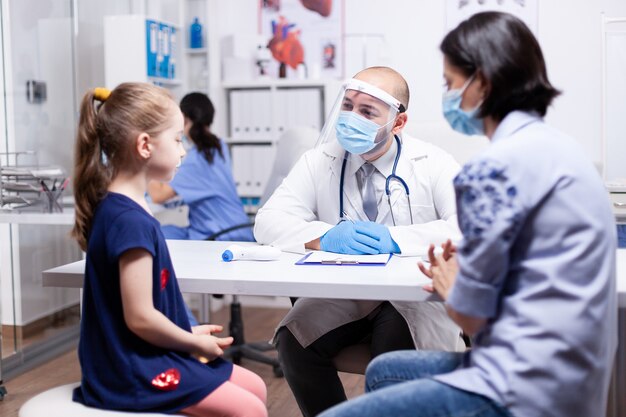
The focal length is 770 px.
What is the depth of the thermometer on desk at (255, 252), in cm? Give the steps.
Edge pixels: (221, 254), (281, 252)
Actual size across the view ≈ 14.4 cm
Size in pixels = √((281 − 221)² + (254 − 252)²) = 60 px
Depth = focal length × actual size ÷ size in pixels = 770 × 14.4 ÷ 60 = 184.8 cm
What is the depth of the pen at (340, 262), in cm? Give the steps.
Edge pixels: (320, 262), (359, 262)
Actual size across the view ≈ 8.8 cm
Size in pixels = 359 − 320 = 39 px
Depth = focal length × actual size ÷ size in pixels = 770 × 8.8 ÷ 39 = 173.7 cm
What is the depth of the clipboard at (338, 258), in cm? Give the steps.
Edge pixels: (300, 258), (390, 258)
Actual size across the view ≈ 21.0 cm
Size in pixels = 390 − 300 = 90 px
Depth = focal length × actual size ÷ size in pixels = 770 × 21.0 ÷ 90 = 179.7 cm
